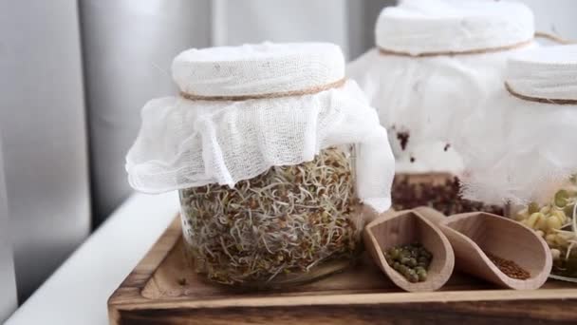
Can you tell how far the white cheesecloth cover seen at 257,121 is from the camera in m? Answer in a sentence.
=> The camera is 0.548m from the white cheesecloth cover seen at 257,121.
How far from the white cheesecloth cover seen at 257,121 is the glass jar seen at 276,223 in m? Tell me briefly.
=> Around 0.059m, point to point.
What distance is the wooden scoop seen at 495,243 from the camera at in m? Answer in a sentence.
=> The depth is 0.603m.
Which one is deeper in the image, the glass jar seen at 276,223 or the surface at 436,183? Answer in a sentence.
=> The surface at 436,183 is more distant.
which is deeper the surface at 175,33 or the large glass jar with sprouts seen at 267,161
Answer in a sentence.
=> The surface at 175,33 sits farther back.
